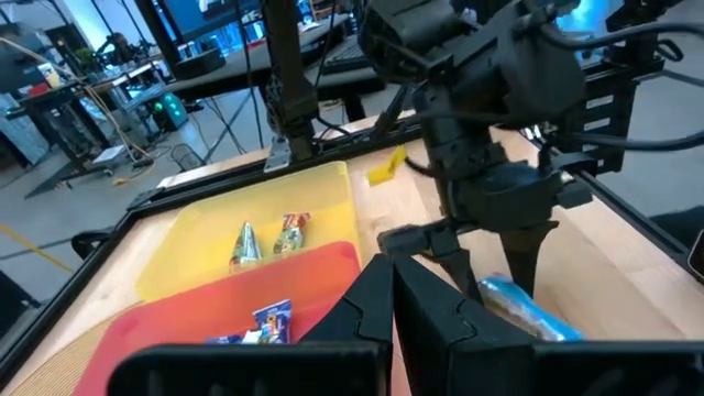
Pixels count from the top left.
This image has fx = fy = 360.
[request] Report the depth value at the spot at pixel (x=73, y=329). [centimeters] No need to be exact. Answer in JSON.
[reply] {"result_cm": 48}
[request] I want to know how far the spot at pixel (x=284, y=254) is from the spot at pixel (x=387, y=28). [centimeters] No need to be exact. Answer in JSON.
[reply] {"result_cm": 23}
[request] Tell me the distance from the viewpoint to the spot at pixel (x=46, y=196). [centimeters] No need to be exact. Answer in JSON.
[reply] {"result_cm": 404}
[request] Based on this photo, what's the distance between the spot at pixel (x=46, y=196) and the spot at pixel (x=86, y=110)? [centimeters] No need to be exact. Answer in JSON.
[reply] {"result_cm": 108}
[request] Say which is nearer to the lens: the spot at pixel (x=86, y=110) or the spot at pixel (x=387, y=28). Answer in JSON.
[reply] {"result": "spot at pixel (x=387, y=28)"}
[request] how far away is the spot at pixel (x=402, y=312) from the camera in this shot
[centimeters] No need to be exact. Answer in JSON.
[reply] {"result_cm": 9}
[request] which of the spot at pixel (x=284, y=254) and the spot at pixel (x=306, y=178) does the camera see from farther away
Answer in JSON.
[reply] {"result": "spot at pixel (x=306, y=178)"}
